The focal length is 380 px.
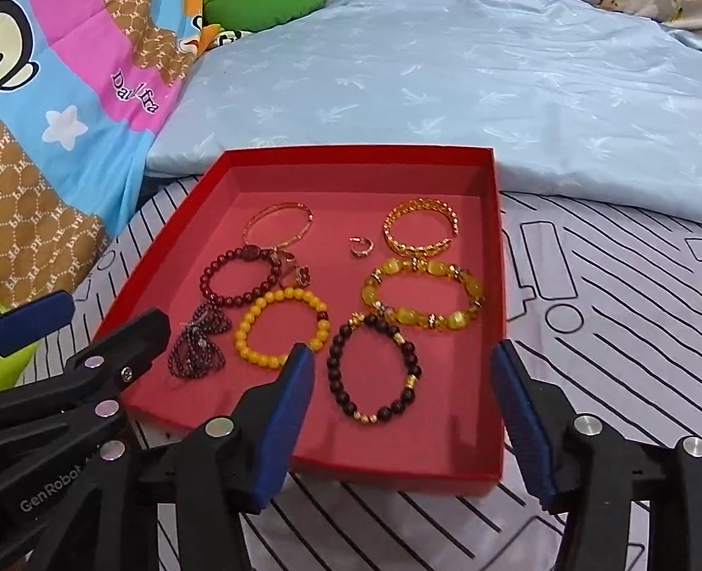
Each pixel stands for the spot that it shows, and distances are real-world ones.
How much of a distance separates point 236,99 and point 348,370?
38.2 centimetres

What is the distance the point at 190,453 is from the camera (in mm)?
72

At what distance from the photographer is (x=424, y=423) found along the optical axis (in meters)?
0.194

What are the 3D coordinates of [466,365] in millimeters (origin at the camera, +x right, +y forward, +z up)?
(65, 211, -46)

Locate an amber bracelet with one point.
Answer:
(424, 291)

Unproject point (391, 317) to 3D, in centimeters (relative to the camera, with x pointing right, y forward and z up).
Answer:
(2.5, 23.8, -2.0)

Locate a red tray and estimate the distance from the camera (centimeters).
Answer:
[498,310], 18.7 centimeters

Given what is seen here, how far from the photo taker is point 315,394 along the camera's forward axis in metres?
0.217

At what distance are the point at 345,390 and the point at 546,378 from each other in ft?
0.378

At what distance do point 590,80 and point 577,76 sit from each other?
2.0 cm

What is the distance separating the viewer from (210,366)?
23.5 centimetres

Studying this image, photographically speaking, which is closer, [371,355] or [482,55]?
[371,355]

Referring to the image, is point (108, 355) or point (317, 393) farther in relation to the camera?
point (317, 393)

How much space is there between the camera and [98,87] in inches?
15.37

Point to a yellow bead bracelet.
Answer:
(283, 329)

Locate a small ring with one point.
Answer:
(360, 246)

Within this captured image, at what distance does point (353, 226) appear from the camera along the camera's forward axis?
305 millimetres

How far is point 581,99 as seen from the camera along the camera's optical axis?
0.342m

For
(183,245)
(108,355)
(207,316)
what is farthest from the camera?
(183,245)

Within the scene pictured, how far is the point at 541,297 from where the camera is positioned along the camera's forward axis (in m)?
0.231

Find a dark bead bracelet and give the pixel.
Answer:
[374,369]

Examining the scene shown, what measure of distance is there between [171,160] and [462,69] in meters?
0.368
